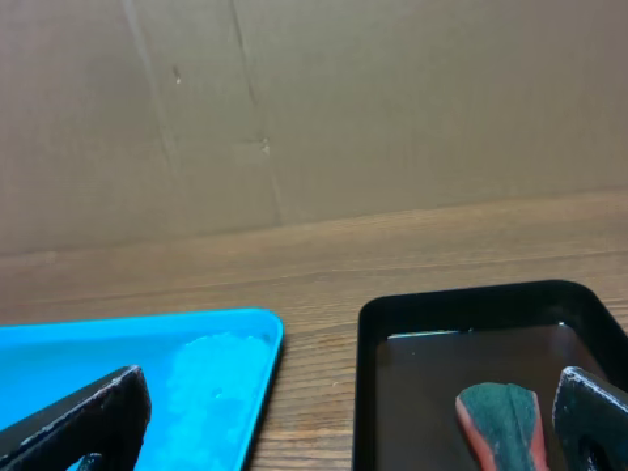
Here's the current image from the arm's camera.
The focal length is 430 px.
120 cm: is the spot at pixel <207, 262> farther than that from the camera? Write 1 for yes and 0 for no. 0
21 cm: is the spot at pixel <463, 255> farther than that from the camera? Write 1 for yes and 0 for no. 1
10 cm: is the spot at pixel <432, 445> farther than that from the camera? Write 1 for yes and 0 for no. 1
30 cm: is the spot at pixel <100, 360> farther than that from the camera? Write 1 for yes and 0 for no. 1
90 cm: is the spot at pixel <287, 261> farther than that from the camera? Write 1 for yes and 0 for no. 0
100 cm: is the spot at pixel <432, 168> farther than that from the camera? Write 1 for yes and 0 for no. 0
